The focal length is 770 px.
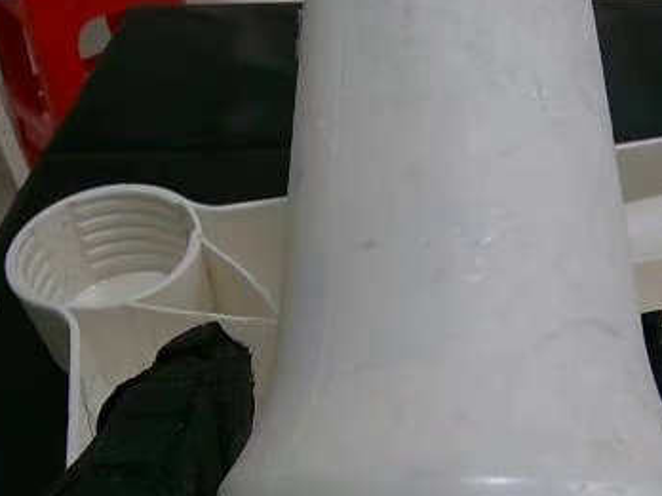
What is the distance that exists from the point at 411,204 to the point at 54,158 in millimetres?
248

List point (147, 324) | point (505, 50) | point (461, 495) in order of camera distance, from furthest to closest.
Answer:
1. point (147, 324)
2. point (505, 50)
3. point (461, 495)

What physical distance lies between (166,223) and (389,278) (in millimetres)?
164

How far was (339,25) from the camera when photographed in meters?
0.084

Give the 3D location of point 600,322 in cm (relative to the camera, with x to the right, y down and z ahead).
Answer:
(2.4, 0.7, 6.7)

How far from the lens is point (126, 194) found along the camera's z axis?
220mm

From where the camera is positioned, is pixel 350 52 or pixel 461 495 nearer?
pixel 461 495

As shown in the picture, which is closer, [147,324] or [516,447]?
[516,447]

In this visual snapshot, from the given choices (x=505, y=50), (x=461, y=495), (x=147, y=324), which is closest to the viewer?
(x=461, y=495)

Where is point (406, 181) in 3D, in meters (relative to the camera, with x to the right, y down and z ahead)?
(0.007, -0.006, 0.070)

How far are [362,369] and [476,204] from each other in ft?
0.060

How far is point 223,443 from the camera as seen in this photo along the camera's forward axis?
0.080m

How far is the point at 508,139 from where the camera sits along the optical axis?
7.2cm

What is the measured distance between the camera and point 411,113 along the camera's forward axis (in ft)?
0.242

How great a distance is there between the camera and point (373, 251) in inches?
2.68

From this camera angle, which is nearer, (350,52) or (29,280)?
(350,52)

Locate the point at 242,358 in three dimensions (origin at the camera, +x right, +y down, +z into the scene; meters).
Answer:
(-0.010, 0.013, 0.091)

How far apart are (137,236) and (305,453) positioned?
6.78 inches

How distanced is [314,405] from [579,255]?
0.090 ft

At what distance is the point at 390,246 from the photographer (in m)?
0.068

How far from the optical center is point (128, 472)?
0.218 ft

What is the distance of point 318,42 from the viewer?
0.085m

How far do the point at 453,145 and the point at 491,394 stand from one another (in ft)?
0.079
